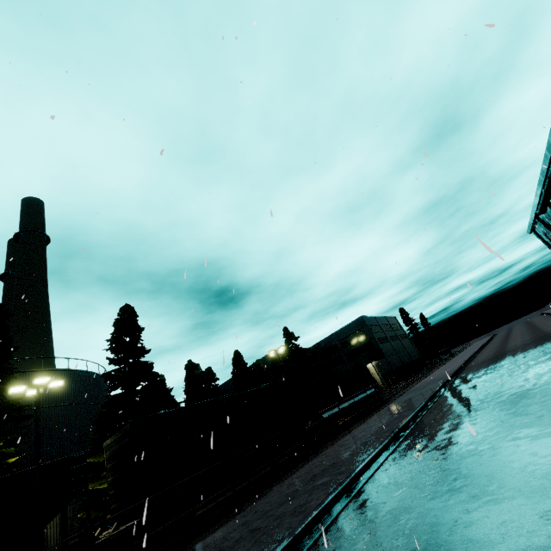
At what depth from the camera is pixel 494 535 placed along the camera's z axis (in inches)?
168

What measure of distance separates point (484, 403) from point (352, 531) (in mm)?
9353

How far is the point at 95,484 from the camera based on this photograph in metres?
19.8

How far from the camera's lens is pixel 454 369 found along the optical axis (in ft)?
97.8

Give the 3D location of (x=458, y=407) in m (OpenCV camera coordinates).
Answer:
(8.96, 6.47, 13.49)

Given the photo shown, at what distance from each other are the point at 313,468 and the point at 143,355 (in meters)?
19.8

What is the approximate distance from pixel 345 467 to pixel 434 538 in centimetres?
687

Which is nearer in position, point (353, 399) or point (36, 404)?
point (36, 404)

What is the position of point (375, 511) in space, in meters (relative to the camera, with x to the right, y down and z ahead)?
(2.47, 5.83, 6.80)

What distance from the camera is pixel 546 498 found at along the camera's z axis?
455 cm

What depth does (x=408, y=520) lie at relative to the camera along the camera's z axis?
576 cm

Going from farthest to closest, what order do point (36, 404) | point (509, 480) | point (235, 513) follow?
point (36, 404)
point (235, 513)
point (509, 480)

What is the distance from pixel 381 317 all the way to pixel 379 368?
2228 centimetres

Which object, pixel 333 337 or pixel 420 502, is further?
pixel 333 337

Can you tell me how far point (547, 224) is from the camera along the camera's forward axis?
4884cm

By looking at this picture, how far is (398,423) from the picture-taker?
14945mm

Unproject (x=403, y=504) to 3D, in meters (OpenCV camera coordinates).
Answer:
(3.04, 5.43, 6.55)

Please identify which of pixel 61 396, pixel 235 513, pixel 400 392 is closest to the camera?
pixel 235 513

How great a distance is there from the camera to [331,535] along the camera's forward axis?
262 inches

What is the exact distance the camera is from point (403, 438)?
12.3 metres

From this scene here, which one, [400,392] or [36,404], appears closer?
[36,404]

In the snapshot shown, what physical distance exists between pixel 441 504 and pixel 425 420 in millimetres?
9536

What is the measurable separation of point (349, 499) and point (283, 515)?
7.26 feet
